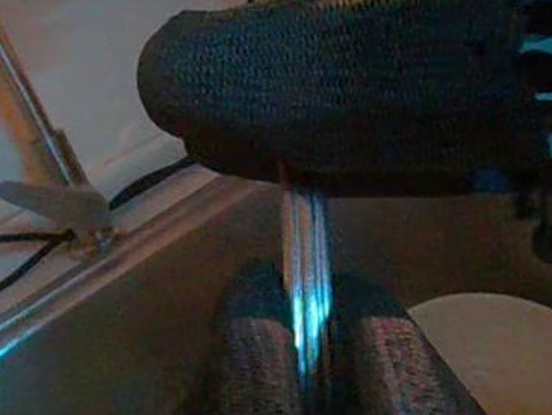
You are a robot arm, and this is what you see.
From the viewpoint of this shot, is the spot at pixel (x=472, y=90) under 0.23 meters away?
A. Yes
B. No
A. Yes
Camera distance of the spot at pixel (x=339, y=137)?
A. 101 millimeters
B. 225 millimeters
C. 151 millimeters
A. 101 millimeters
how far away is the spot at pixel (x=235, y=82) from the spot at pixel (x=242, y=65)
3 millimeters
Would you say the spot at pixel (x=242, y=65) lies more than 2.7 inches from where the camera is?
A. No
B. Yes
B. Yes
